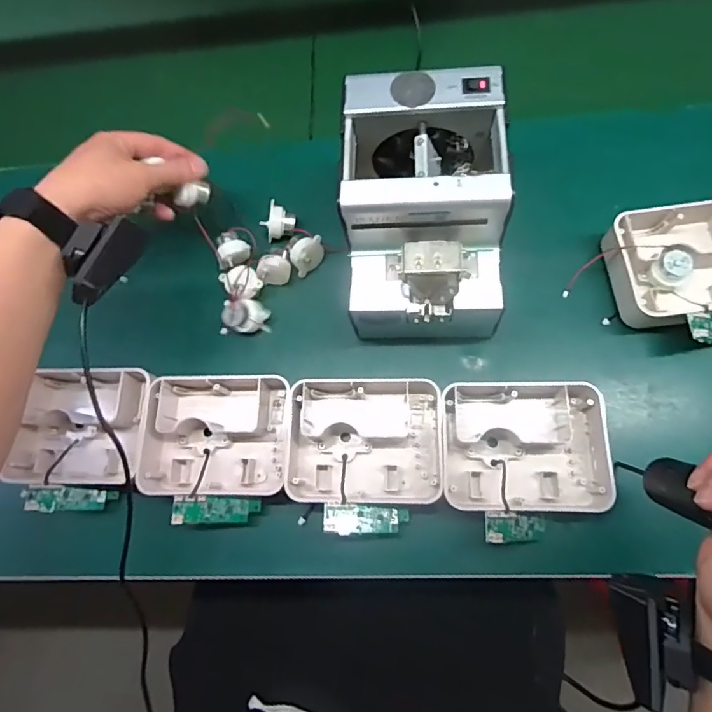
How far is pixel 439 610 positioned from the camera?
1.660 feet

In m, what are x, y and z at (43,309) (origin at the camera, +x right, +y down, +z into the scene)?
(-0.228, -0.035, 0.373)

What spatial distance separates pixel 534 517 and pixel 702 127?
41.5cm

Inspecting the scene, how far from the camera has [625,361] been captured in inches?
17.77

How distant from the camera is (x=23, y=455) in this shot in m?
0.48

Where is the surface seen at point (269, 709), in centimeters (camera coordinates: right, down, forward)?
(-7.8, 31.6, 48.6)

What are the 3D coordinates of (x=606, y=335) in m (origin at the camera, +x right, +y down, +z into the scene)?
(0.227, -0.020, 0.457)

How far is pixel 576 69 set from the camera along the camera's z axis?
530mm

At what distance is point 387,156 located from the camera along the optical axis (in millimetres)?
425

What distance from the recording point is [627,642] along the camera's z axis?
33.0 centimetres

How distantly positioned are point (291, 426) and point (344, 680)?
254 mm

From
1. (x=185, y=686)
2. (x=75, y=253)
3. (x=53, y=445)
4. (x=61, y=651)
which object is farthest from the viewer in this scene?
(x=61, y=651)

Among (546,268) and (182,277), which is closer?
(546,268)

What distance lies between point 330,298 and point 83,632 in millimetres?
1152

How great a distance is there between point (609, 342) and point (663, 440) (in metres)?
0.09

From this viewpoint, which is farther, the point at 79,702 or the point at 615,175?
the point at 79,702

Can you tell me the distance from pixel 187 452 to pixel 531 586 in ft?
1.26

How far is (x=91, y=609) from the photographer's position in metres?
1.23

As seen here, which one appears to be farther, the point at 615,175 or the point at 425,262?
the point at 615,175

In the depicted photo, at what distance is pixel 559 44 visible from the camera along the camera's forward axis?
1.765 feet

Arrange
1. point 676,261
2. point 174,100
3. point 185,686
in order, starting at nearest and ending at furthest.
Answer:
1. point 676,261
2. point 185,686
3. point 174,100

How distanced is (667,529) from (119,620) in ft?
4.20

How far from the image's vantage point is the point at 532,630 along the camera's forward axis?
524mm
